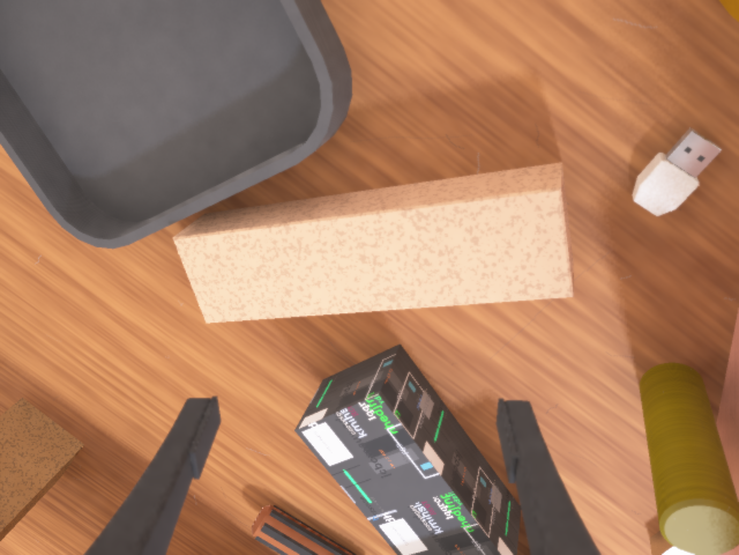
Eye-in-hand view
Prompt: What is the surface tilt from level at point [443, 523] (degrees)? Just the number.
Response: 0

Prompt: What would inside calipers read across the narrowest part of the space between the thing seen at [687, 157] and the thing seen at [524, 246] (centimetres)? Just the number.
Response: 2.3

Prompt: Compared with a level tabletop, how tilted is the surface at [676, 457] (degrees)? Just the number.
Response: 90

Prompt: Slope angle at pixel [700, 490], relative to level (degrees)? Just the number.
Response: 90

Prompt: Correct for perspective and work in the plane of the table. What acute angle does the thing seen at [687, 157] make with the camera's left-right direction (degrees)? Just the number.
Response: 61

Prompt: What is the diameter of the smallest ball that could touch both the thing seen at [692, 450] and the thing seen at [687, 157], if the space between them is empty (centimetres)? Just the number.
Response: 6.8

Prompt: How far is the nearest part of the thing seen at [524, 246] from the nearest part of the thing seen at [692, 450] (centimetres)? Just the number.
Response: 5.7

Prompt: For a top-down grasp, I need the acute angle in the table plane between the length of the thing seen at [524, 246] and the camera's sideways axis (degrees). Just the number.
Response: 14

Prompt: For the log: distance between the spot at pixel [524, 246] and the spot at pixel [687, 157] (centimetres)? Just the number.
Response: 6.2

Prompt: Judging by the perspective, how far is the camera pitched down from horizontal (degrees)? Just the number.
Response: 58

